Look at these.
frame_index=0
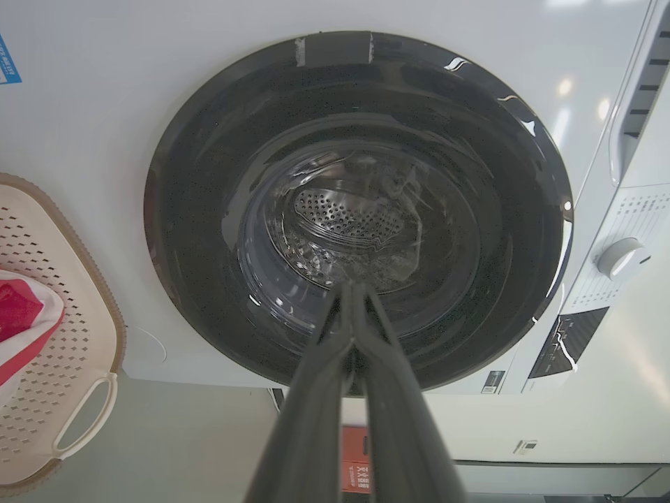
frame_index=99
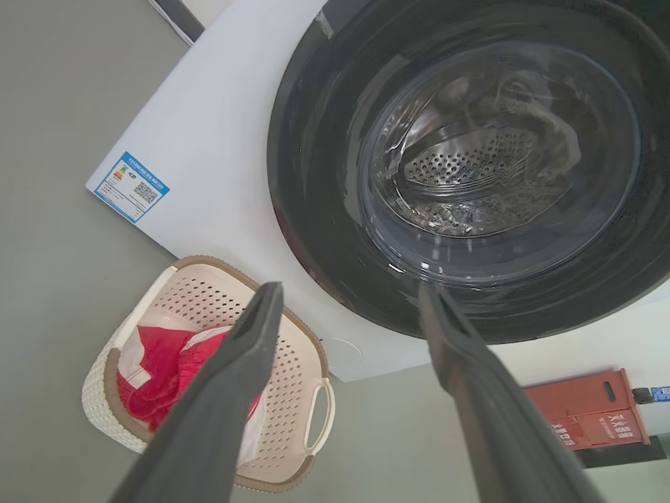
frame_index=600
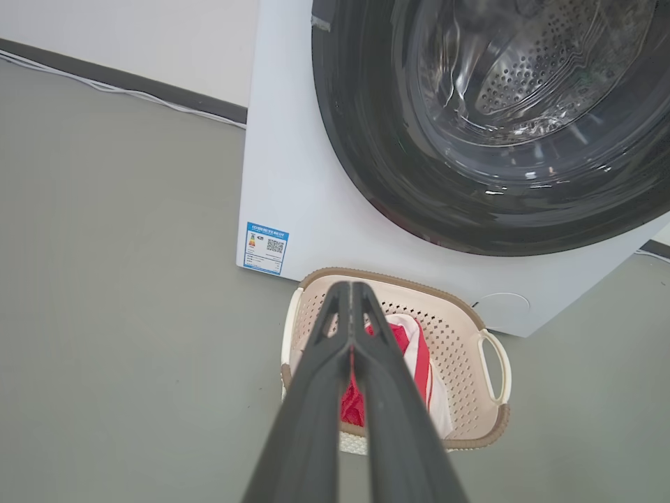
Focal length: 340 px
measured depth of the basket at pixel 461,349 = 21.8 inches
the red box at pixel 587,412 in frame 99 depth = 49.4 inches
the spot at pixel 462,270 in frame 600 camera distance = 22.1 inches
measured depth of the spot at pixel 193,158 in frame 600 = 34.5 inches
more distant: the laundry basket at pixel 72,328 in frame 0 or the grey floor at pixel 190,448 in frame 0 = the grey floor
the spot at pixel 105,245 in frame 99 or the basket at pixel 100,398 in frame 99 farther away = the spot at pixel 105,245 in frame 99
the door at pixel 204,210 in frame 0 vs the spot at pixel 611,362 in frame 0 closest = the door at pixel 204,210 in frame 0
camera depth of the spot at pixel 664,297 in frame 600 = 37.2 inches
